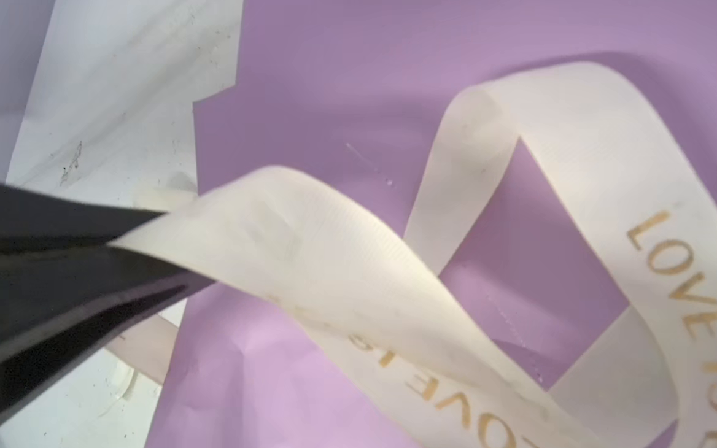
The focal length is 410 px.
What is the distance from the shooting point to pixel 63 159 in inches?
16.91

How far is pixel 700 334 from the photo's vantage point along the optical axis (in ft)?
0.300

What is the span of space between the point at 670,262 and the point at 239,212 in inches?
3.78

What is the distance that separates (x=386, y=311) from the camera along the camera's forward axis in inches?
3.48

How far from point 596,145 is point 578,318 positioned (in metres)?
0.045

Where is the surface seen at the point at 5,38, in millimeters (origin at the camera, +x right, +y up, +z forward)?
(-426, 207, 540)

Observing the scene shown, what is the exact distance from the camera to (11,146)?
55.7cm

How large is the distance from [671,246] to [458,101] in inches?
2.66

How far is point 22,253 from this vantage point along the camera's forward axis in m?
0.076

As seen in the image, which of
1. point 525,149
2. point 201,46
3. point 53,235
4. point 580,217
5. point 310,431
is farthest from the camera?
point 201,46

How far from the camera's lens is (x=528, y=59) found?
124 millimetres

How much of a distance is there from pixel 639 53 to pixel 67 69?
53.9 cm

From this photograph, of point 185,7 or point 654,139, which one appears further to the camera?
point 185,7

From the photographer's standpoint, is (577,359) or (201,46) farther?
(201,46)

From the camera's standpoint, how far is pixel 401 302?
8.7 centimetres

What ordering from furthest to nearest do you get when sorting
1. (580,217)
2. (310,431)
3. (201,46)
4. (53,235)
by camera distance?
(201,46) > (310,431) > (580,217) > (53,235)

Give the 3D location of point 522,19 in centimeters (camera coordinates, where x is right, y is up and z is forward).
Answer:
(4.9, 5.6, 12.6)

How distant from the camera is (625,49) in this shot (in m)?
0.110

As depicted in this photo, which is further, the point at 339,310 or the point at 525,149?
the point at 525,149

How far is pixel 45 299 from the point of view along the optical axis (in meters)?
0.075

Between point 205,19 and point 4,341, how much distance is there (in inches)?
12.21

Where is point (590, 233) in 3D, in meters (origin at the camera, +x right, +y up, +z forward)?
(0.057, -0.002, 0.099)

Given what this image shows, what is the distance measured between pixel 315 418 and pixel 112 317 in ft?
0.267
